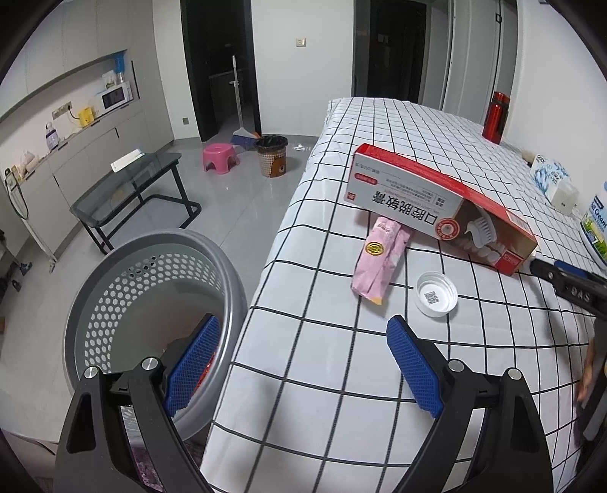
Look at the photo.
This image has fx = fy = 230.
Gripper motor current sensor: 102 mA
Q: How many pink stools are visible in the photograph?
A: There is one pink stool.
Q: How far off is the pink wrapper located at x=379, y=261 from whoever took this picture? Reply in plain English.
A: That's 6.9 in.
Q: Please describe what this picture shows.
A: The picture shows a room with a table covered in a white checked cloth, on which a red and white box, a pink packet and a round white lid rest, beside a large grey basket on the floor.
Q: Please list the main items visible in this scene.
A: Basket, box, pink packet, white lid, stool, microwave, broom
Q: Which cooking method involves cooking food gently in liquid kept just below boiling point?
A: Simmering
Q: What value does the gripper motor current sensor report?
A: 102 mA
